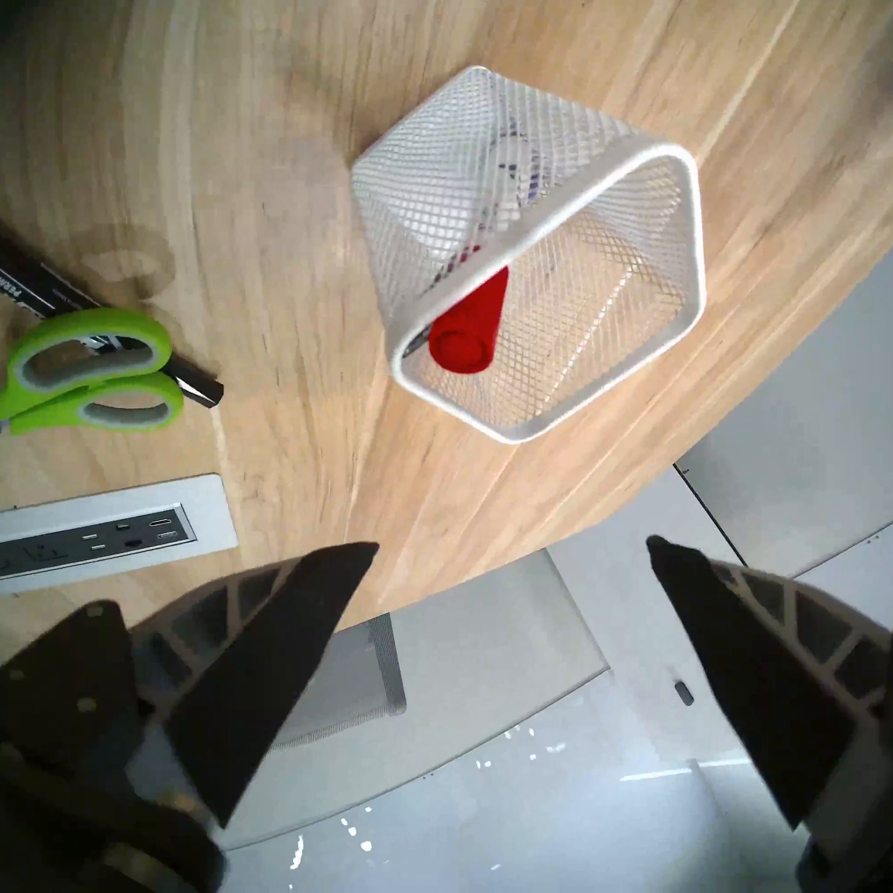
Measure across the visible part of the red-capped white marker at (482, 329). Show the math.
Physical size ≈ 1.5 cm
Opposite edges: (460, 299), (495, 347)
Size in the image = √((495 - 460)² + (347 - 299)²) = 59 px
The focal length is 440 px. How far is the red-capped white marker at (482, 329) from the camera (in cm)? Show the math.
Depth = focal length · physical size / size in the image = 440 · 1.5 / 59 = 11.2 cm
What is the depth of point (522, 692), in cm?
238.8
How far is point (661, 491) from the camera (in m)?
2.151
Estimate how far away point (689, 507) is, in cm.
204.0
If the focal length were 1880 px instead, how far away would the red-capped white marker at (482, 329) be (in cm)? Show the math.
Depth = focal length · physical size / size in the image = 1880 · 1.5 / 59 = 47.8 cm
